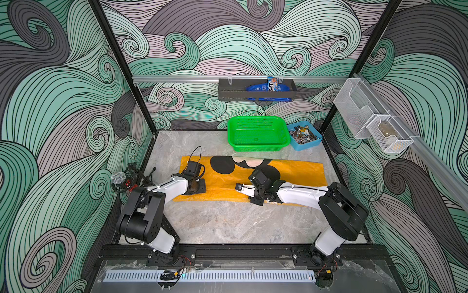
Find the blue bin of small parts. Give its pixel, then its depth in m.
(303, 135), 1.199 m
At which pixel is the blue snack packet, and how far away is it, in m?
(273, 84), 0.915 m
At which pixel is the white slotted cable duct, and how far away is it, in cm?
(303, 276), 71.0 cm
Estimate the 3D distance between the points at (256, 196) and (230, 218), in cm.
18.3
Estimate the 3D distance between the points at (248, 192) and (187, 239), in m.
0.34
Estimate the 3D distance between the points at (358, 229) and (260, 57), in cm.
81.6
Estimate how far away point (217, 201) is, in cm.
91.3
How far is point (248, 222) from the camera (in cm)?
84.2
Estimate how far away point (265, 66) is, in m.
0.94
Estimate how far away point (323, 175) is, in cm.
100.1
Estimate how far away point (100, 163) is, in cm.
76.9
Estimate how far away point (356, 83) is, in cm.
89.5
